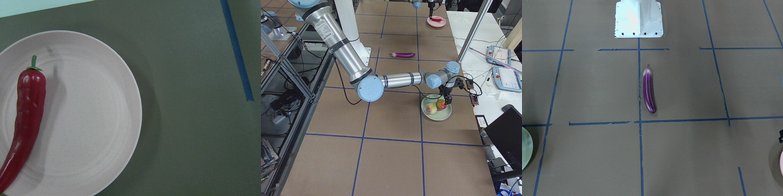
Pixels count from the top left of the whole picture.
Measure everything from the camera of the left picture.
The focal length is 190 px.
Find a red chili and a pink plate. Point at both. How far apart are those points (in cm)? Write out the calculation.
Red chili: pixel (27, 123), depth ~ 24.3 cm
Pink plate: pixel (94, 123), depth ~ 26.3 cm
Offset across the image ~ 8.2 cm
Depth offset = 26.3 - 24.3 = 2.0 cm
Straight-line distance = sqrt(offset across the image**2 + depth offset**2) = sqrt(8.2**2 + 2.0**2) = 8.4 cm
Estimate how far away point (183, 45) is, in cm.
28.3
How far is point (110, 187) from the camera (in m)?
0.256
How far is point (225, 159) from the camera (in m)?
0.259
